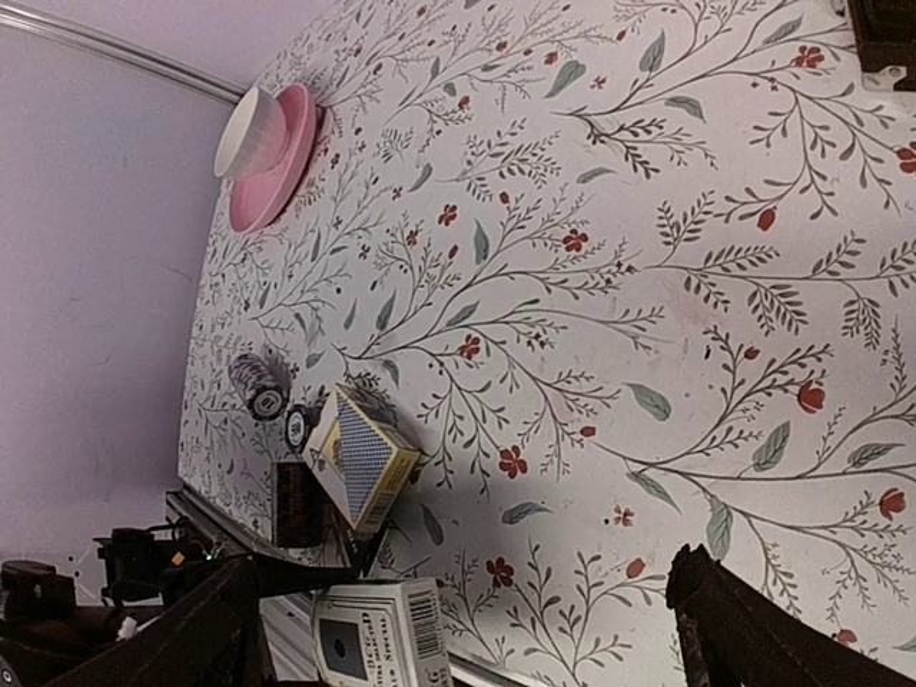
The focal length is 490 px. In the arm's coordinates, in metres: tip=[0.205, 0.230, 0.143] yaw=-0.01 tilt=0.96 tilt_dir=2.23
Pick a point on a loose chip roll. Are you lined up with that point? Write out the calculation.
Loose chip roll: pixel (259, 384)
Spot straight below the gripper: (674, 514)
Gap right in the image ≈ -0.334 m
Gap up in the image ≈ 0.101 m
Image right, in the arm's axes = (cos(yaw), sin(yaw)) = (cos(-0.01), sin(-0.01)) = (1.000, -0.010)
Image up, in the arm's axes = (-sin(yaw), cos(yaw)) = (0.010, 1.000)
Move = gap right × image right + gap up × image up = -0.334 × (1.000, -0.010) + 0.101 × (0.010, 1.000) = (-0.333, 0.104) m
Target = tip + move = (0.205, 0.230) + (-0.333, 0.104) = (-0.128, 0.334) m
Distance to move = √((-0.333)² + 0.104²) = 0.349 m
Lined up (within 0.02 m)? 0.349 ≥ 0.02, so no
